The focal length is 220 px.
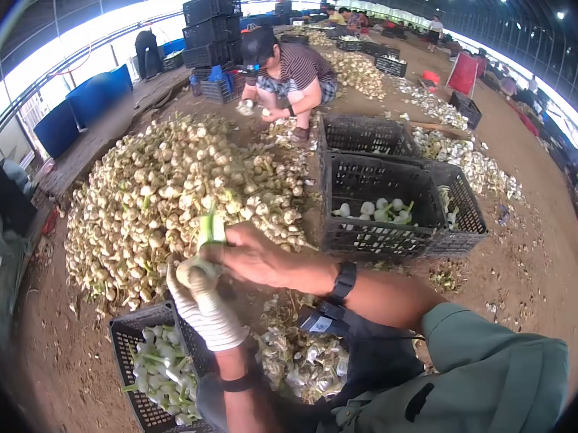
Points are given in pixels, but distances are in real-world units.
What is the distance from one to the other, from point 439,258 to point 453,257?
0.111 meters

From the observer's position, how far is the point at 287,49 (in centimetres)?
95.6

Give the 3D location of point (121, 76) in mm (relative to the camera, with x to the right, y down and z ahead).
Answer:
(-2445, -1978, 2001)

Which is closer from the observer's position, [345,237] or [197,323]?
[197,323]

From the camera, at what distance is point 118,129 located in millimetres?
1511

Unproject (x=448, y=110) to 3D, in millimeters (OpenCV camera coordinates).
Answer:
(1668, -1094, 1674)

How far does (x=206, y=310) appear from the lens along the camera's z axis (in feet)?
0.760

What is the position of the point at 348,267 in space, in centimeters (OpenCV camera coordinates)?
(7.8, 6.7, 28.0)

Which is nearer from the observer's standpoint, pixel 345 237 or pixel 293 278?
pixel 293 278

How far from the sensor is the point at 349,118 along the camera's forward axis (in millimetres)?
1084

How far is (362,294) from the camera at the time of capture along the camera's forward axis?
278mm

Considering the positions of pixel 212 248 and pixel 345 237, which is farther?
pixel 345 237

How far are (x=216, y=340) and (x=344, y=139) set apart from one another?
1.180 m

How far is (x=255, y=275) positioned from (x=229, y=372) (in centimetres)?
14.9

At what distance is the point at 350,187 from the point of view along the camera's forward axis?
3.382 feet

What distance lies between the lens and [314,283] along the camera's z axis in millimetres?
272

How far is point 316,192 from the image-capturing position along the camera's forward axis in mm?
1102

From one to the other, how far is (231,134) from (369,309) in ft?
4.857

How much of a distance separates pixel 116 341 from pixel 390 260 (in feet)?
3.662

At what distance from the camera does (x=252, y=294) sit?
0.833 meters

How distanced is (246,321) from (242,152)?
0.956 meters
